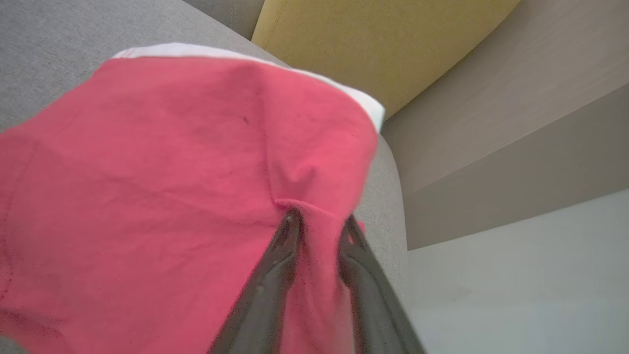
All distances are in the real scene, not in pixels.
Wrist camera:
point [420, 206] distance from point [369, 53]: 27 centimetres
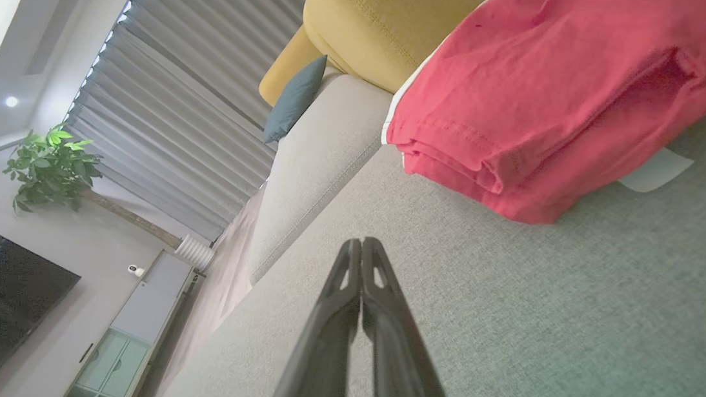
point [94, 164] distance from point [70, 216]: 56 centimetres
